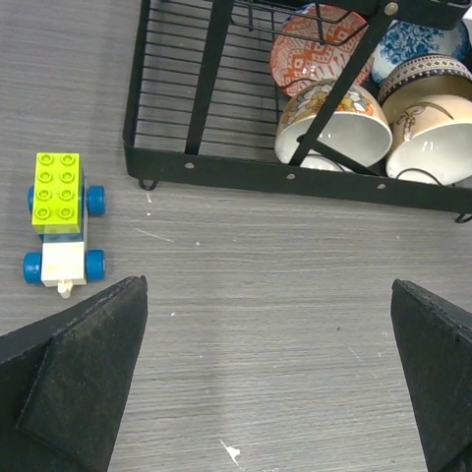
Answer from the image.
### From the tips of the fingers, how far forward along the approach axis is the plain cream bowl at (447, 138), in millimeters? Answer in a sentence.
Along the tool axis, the plain cream bowl at (447, 138) sits beyond the tool tip by 291 millimeters.

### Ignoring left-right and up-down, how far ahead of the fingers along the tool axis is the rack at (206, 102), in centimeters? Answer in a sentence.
The rack at (206, 102) lies ahead of the gripper tips, along the gripper axis, by 19.5 centimeters.

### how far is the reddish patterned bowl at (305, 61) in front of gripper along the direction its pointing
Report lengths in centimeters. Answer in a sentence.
Along the gripper's pointing direction, the reddish patterned bowl at (305, 61) lies ahead of the fingertips by 35.7 centimeters.

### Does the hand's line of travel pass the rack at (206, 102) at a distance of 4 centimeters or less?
no

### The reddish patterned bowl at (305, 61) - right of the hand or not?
yes

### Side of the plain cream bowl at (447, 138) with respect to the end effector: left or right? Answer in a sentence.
The plain cream bowl at (447, 138) is positioned to the gripper's right.

